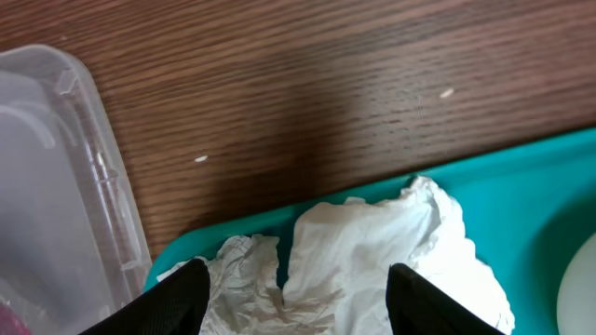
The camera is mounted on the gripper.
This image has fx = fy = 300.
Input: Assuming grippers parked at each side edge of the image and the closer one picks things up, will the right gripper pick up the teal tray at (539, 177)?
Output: Yes.
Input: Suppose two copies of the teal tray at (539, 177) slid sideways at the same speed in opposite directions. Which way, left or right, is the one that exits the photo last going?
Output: Left.
